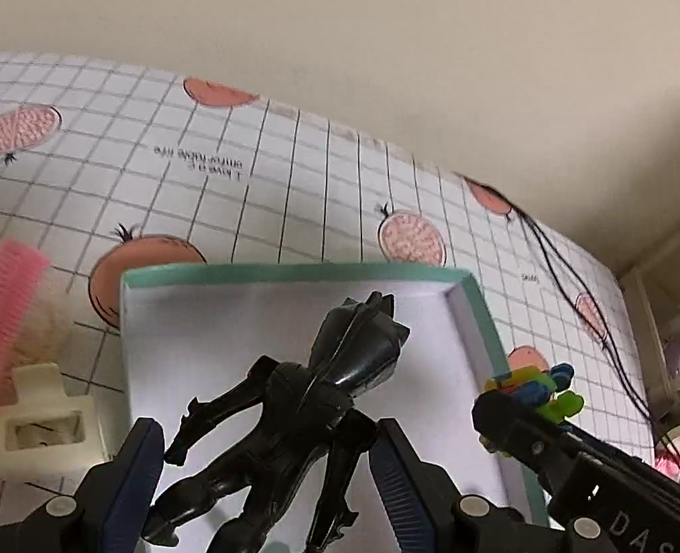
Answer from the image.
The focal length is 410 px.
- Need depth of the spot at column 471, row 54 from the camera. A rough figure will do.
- Its depth is about 363 millimeters.
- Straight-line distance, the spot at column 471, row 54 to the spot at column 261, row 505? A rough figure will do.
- Close to 425 millimeters.
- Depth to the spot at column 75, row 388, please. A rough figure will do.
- Somewhere near 163 millimeters.
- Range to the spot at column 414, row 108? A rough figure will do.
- 416 millimeters.
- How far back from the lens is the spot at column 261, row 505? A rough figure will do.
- 93 millimeters, roughly.
